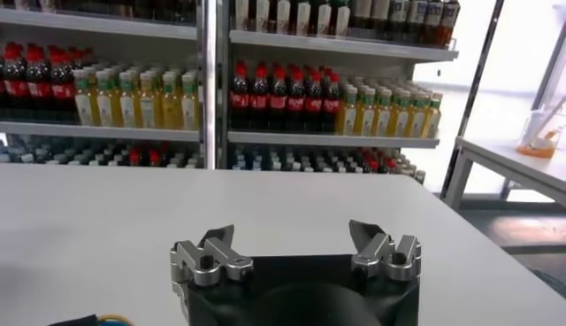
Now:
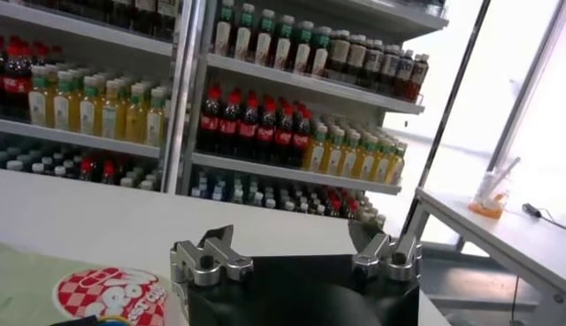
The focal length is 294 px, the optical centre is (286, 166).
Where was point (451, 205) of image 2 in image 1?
[496, 150]
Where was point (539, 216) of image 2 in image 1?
out of view
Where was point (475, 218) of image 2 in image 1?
[525, 160]
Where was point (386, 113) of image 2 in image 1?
[416, 65]
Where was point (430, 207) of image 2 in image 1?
[473, 155]
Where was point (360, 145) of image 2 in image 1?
[392, 102]
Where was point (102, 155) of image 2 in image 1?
[146, 145]
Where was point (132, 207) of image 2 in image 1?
[192, 185]
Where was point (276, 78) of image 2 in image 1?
[300, 45]
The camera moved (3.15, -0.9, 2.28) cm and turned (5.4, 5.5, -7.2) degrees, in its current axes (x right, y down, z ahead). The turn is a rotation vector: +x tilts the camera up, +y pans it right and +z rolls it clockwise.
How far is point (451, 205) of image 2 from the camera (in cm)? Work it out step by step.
Same point in image 1: (496, 150)
Lens distortion: small
Corrected for the turn = (496, 150) rotated by (-5.4, -5.5, 7.2) degrees = (455, 201)
Parallax in x = 455 - 451 = 4 px, too small to triangulate
Depth by eye: about 97.9 cm
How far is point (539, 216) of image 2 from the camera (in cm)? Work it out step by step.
Same point in image 1: out of view, so can't triangulate
Depth by eye: about 112.4 cm
